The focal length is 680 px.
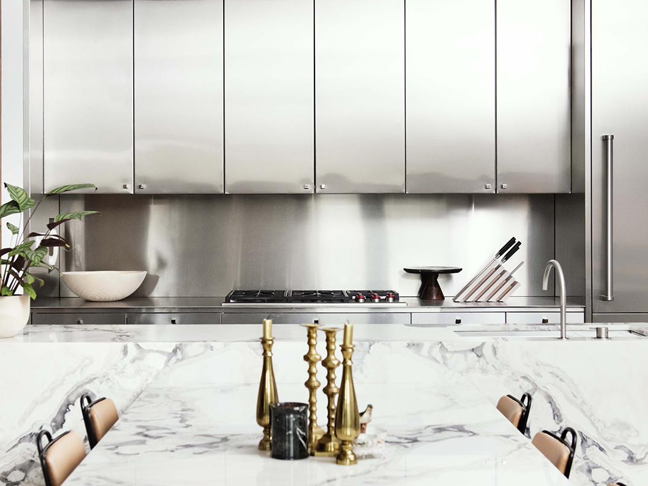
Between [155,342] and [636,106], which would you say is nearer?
[155,342]

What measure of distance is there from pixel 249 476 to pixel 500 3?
3.34 meters

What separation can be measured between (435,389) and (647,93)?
2.49 meters

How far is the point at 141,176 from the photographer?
12.6ft

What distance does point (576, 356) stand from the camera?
2.35 metres

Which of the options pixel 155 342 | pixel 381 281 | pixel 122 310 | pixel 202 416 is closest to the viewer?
pixel 202 416

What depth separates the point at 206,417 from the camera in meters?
1.75

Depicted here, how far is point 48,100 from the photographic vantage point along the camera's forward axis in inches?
148

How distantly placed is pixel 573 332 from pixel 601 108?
162 centimetres

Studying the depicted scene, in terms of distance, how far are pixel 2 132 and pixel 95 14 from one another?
860mm

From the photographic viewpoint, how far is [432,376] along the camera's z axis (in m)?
2.35

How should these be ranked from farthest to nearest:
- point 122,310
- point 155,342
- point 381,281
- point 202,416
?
point 381,281 → point 122,310 → point 155,342 → point 202,416

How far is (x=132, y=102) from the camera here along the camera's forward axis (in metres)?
3.80

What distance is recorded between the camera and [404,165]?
12.8 ft

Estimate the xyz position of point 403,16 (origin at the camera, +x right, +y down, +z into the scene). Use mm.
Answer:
(451, -1289, 3858)

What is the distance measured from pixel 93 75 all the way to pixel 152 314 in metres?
1.39

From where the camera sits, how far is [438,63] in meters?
3.87

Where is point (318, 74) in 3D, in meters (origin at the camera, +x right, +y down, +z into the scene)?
(-0.03, -0.96, 3.85)

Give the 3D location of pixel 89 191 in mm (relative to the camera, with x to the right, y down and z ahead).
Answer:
(-1341, -296, 3823)

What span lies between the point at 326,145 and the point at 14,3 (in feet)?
6.00

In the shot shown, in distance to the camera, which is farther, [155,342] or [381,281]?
[381,281]

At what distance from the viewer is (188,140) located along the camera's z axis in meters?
3.84
